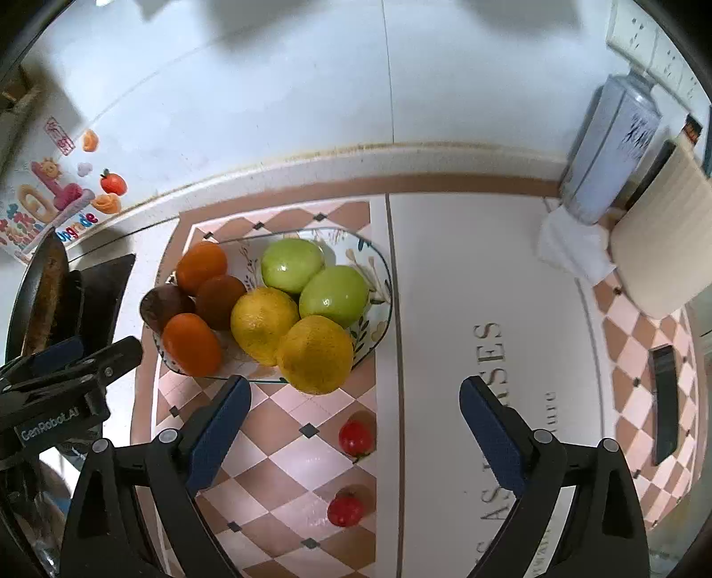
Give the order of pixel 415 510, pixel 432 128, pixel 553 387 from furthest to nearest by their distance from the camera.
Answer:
1. pixel 432 128
2. pixel 553 387
3. pixel 415 510

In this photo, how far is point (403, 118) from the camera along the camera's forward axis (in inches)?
10.49

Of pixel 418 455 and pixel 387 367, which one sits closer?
pixel 418 455

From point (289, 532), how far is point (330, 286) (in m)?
0.24

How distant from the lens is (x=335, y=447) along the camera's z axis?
222mm

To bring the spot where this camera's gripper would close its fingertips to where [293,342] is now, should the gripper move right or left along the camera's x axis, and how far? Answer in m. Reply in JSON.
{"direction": "left", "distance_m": 0.044}

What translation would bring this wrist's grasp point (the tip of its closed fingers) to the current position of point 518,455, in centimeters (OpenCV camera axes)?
(4.6, 0.8, -6.9)

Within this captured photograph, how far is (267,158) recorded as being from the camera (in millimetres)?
318

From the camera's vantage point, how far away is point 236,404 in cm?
9.6

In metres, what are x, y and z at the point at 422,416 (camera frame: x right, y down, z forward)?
(0.060, 0.101, 0.223)

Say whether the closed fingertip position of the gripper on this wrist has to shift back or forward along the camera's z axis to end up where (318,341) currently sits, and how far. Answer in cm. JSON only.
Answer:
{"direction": "forward", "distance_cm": 5.5}

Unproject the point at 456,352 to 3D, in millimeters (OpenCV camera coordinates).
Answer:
(95, 47, 242)

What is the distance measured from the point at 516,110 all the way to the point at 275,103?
284 mm

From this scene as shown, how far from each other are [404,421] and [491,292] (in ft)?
0.51

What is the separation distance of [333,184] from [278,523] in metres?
0.40

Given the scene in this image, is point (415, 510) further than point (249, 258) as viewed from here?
No

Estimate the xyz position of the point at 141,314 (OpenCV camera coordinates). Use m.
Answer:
(-0.223, 0.013, 0.225)

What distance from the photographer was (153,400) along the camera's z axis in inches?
10.13

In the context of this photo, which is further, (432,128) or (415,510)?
(432,128)

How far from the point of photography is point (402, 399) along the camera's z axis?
0.762ft

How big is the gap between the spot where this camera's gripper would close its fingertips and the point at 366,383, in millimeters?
120

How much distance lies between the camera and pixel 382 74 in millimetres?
212

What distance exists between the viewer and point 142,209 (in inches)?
13.79

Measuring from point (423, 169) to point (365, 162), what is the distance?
7.8cm

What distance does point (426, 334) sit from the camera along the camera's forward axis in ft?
0.83

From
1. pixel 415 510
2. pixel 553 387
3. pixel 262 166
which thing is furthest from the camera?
pixel 262 166

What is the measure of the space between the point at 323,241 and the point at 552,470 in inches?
10.76
